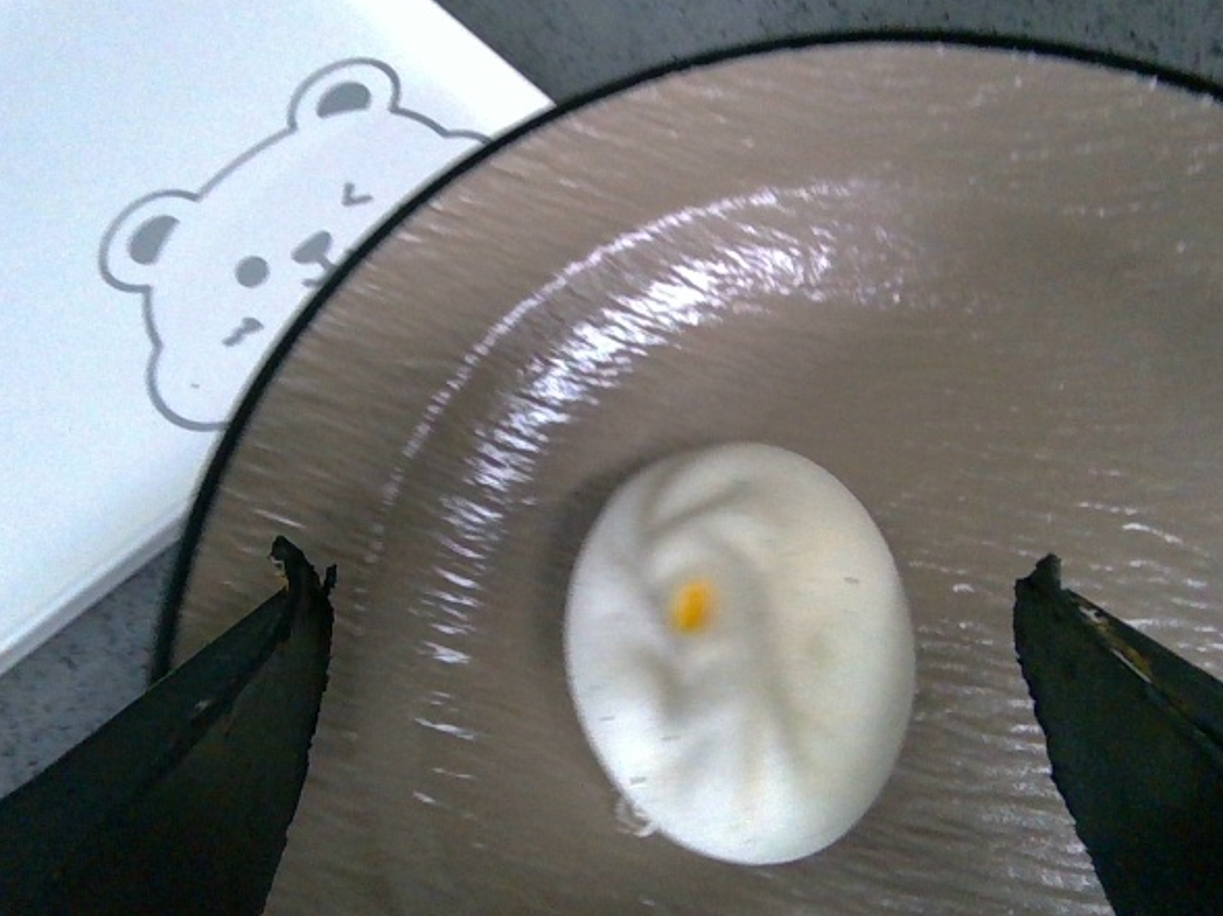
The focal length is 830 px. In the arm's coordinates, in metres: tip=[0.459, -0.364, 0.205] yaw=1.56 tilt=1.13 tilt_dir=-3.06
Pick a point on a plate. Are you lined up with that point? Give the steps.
Plate: pixel (947, 271)
Spot straight below the gripper: (675, 651)
Gap right in the image ≈ 0.054 m
Gap up in the image ≈ 0.073 m
Image right, in the arm's axes = (cos(yaw), sin(yaw)) = (cos(1.56), sin(1.56)) = (0.011, 1.000)
Image up, in the arm's axes = (-sin(yaw), cos(yaw)) = (-1.000, 0.011)
Move = gap right × image right + gap up × image up = 0.054 × (0.011, 1.000) + 0.073 × (-1.000, 0.011) = (-0.072, 0.055) m
New position = tip + move = (0.459, -0.364) + (-0.072, 0.055) = (0.387, -0.309) m
Length of the move = √((-0.072)² + 0.055²) = 0.091 m
Lined up (within 0.02 m)? 0.091 ≥ 0.02, so no
